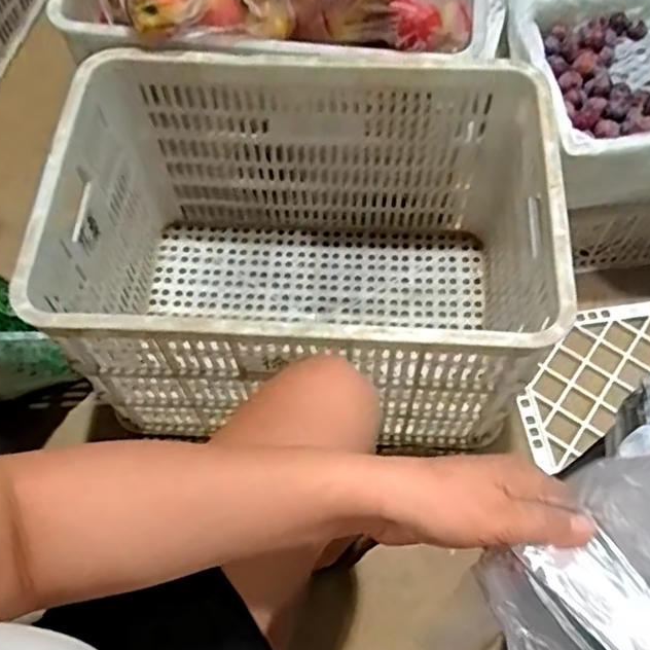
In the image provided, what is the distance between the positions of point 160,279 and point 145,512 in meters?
0.835

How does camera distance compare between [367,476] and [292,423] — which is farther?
[292,423]

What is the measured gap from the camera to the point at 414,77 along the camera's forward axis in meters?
0.894

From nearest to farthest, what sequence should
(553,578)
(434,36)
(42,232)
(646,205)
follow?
(553,578) → (42,232) → (434,36) → (646,205)

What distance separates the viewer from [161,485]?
353mm

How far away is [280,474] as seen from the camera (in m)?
0.360

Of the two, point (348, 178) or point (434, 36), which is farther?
point (348, 178)

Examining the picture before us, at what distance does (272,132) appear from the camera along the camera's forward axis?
99.6 cm

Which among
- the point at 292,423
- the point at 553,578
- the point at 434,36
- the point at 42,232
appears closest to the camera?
the point at 553,578

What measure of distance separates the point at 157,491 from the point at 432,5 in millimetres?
763

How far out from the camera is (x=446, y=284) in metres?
1.123

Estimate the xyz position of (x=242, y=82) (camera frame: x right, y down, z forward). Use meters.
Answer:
(-0.111, -0.325, 0.915)

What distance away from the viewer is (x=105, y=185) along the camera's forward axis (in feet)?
3.154

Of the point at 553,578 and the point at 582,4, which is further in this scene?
the point at 582,4

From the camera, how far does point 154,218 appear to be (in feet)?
3.680

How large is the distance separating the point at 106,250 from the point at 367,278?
424mm

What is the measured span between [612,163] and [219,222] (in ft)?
2.094

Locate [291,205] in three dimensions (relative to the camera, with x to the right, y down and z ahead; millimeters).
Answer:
(-56, -201, 1135)

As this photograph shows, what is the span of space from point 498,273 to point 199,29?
21.88 inches

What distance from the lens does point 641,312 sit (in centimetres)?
107.7

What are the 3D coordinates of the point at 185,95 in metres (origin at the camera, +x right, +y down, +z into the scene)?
(-0.195, -0.320, 0.951)

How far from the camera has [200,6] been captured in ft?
2.881

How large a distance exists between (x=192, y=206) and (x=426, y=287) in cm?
42.2
